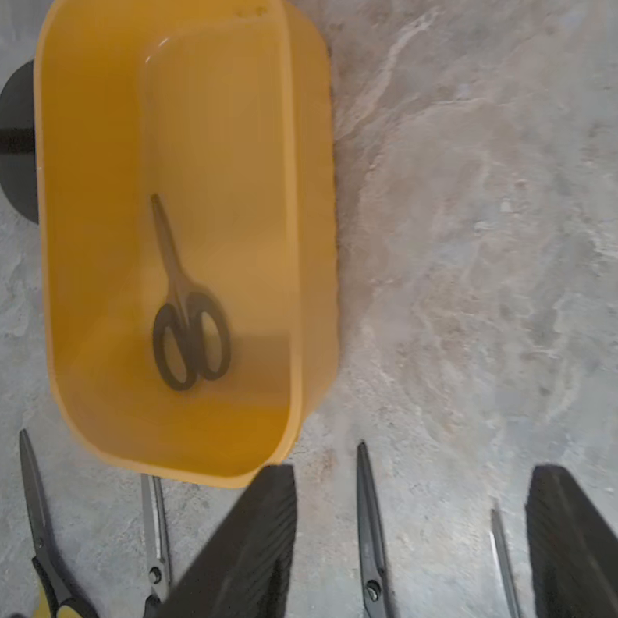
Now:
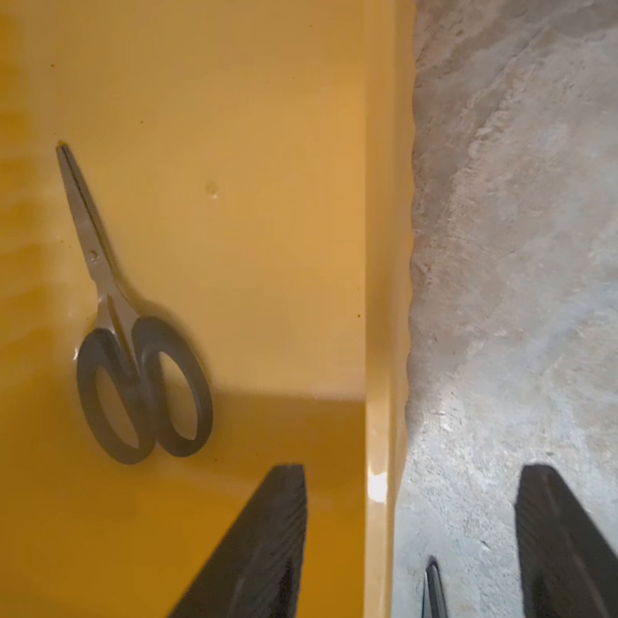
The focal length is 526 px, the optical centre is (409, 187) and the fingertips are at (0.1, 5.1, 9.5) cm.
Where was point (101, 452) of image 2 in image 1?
[164, 384]
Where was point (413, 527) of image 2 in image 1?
[350, 419]
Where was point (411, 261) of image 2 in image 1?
[337, 243]
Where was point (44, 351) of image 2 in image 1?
[135, 321]
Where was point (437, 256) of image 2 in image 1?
[353, 238]
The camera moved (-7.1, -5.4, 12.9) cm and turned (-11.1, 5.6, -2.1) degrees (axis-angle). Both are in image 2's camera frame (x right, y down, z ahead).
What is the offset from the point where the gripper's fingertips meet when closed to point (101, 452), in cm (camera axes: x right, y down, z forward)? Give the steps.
Match in image 1: (164, 384)
Lens distortion: small
Corrected for the turn = (164, 384) rotated by (11.1, -5.6, 2.1) degrees = (107, 271)
Parallax in y = 271 - 452 = -181 px
Pixels from centre = 271 - 187 = 84 px
Depth = (focal length * move down - pixels from centre * move ahead) / parallax = (526 * (-5.4) - 84 * 12.9) / (-181) = (-2840.4 - 1083.6) / (-181) = -3924 / (-181) = 21.7 cm
Right of the camera ≈ -12.7 cm
Down from the camera ≈ 10.2 cm
Offset = (right, down, depth) - fingertips = (-12.7, 10.2, 21.7) - (0.1, 5.1, 9.5) = (-12.8, 5.1, 12.2) cm
Between the fingers? no
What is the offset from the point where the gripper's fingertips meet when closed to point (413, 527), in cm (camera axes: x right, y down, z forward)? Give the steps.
Match in image 1: (350, 419)
Lens distortion: small
Corrected for the turn = (350, 419) rotated by (11.1, -5.6, 2.1) degrees = (296, 305)
Parallax in y = 305 - 527 = -222 px
Pixels from centre = 305 - 187 = 118 px
Depth = (focal length * move down - pixels from centre * move ahead) / parallax = (526 * (-5.4) - 118 * 12.9) / (-222) = (-2840.4 - 1522.2) / (-222) = -4362.6 / (-222) = 19.7 cm
Right of the camera ≈ 0.2 cm
Down from the camera ≈ 11.9 cm
Offset = (right, down, depth) - fingertips = (0.2, 11.9, 19.7) - (0.1, 5.1, 9.5) = (0.1, 6.8, 10.2) cm
Between the fingers? no
